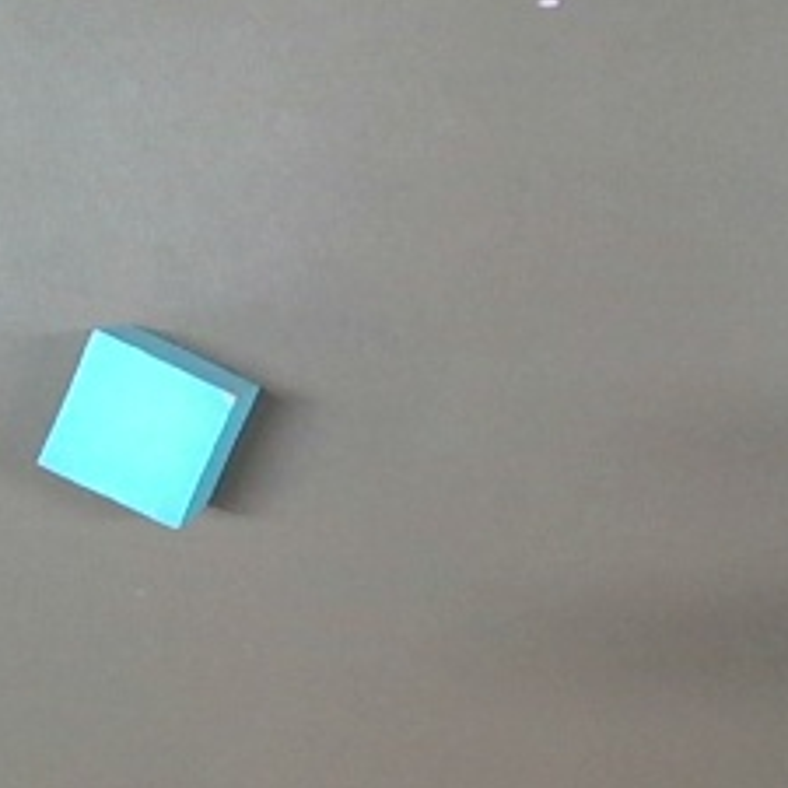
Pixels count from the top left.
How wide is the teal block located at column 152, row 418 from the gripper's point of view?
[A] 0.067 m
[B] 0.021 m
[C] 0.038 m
[A]
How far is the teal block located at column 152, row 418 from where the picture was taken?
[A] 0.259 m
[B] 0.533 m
[B]
